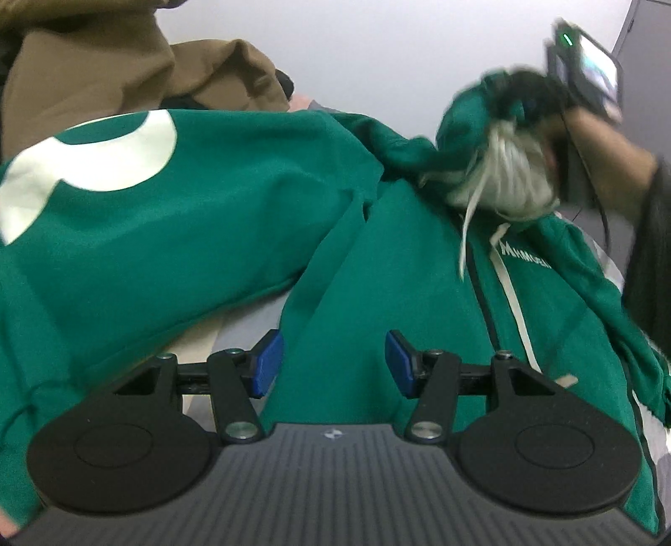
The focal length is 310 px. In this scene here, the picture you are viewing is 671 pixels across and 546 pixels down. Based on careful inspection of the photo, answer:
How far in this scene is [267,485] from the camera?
0.046 m

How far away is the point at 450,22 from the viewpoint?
1002mm

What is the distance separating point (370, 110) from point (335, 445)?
1.495 metres

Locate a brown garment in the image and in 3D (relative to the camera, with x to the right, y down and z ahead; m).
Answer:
(126, 72), at (-0.202, -0.191, 0.212)

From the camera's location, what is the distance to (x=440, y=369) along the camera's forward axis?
92mm

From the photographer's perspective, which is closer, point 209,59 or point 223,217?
point 223,217

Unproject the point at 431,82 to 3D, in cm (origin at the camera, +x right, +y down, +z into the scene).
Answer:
(44.8, -84.9, 121.6)

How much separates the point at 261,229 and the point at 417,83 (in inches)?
53.88

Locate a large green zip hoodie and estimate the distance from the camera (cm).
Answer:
(210,219), 19.1 cm

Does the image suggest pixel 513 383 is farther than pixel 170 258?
No

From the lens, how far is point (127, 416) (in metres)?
0.057

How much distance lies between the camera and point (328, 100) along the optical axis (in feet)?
4.260

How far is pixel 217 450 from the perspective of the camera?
5.4 cm

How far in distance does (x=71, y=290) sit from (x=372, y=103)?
144.1 cm

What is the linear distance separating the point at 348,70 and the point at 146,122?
126.0 cm

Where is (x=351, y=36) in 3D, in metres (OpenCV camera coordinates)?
(0.077, -0.988, 1.083)

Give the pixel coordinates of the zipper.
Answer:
(484,303)

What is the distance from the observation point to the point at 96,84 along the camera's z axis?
0.583 feet

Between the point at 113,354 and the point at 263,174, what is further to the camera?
the point at 263,174

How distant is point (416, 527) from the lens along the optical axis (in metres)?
0.036
